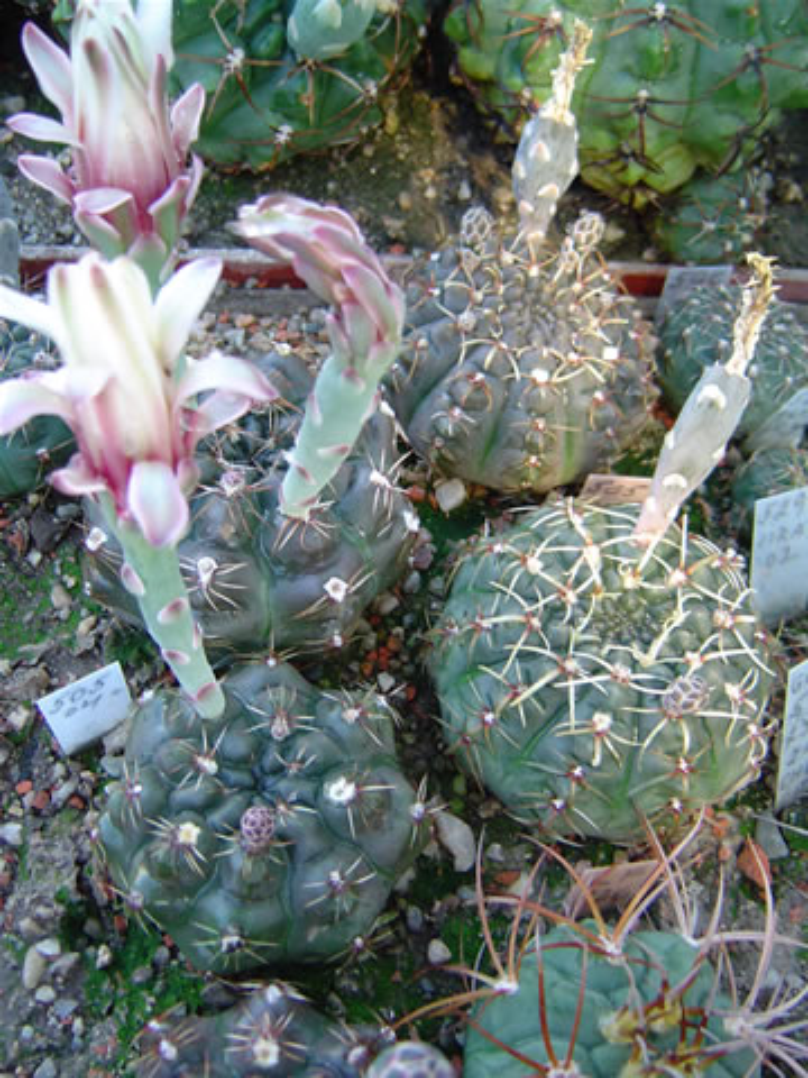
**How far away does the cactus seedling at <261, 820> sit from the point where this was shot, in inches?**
10.7 in

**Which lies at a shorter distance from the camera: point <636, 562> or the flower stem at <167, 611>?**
the flower stem at <167, 611>

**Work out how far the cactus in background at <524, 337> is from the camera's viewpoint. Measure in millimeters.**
342 mm

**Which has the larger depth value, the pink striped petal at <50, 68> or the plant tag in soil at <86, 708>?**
the plant tag in soil

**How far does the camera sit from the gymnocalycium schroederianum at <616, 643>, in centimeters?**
29.8 cm

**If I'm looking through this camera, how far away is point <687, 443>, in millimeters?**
292 mm

